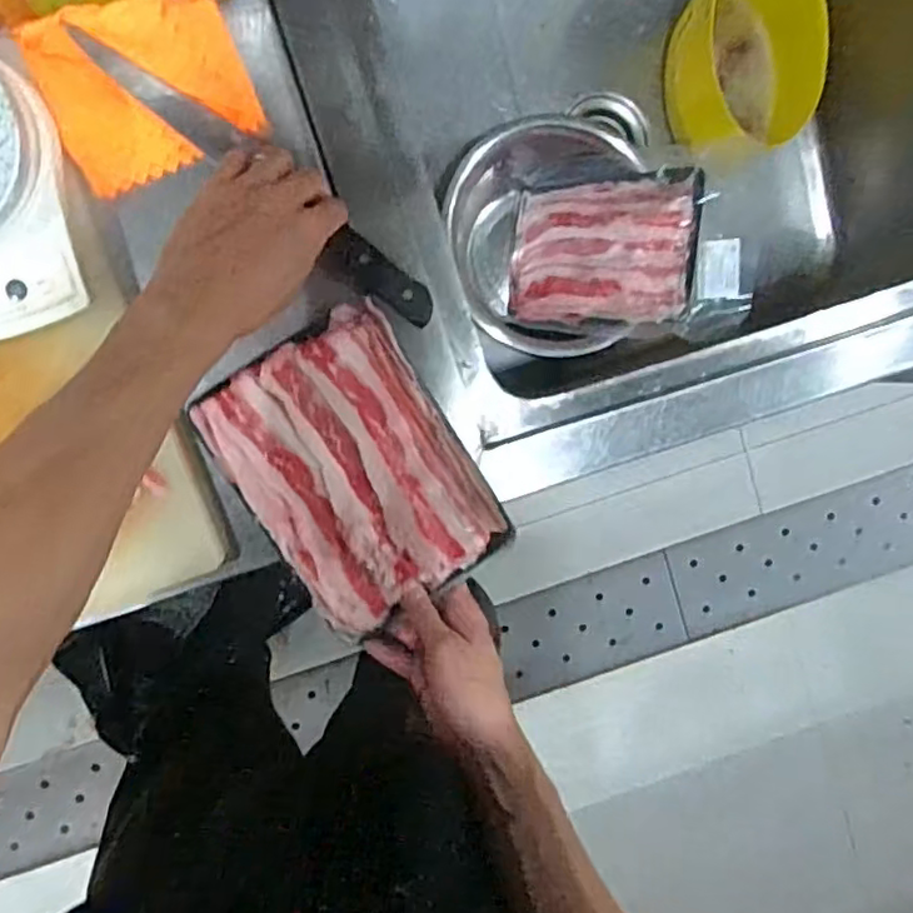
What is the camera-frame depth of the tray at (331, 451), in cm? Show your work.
Edge pixels: (275, 347), (435, 591)
Real size across the line of sight ~ 21.7 cm
Apparent size = sqrt((435 - 275)**2 + (591 - 347)**2) = 292 px
Focal length ~ 740 px
Distance = focal length * real size / apparent size = 740 * 21.7 / 292 = 55.0 cm
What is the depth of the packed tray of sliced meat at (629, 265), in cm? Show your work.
Edge pixels: (509, 253), (741, 253)
Real size across the line of sight ~ 25.3 cm
Apparent size = 741 - 509 = 232 px
Distance = focal length * real size / apparent size = 740 * 25.3 / 232 = 80.7 cm
